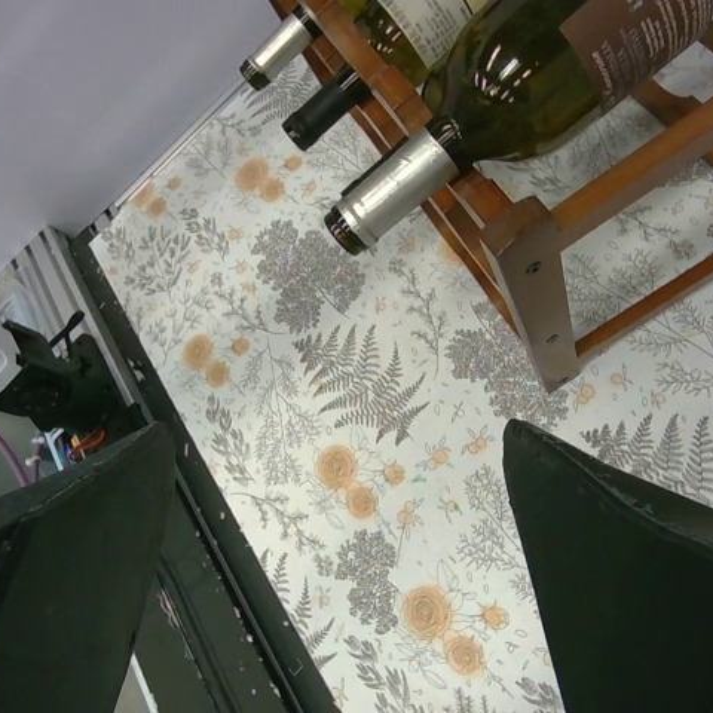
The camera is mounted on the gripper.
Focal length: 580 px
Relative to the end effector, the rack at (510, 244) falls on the right.
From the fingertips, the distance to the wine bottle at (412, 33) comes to 38.2 centimetres.
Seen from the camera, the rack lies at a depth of 24.7 centimetres.
